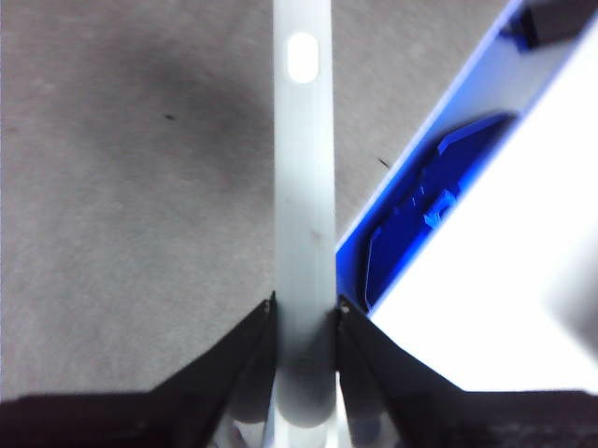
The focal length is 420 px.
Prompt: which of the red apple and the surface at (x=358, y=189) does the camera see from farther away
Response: No red apple in this image

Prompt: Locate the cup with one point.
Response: Not found

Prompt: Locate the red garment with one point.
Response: Can't see any red garment

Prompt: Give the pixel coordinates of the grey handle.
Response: (x=304, y=215)

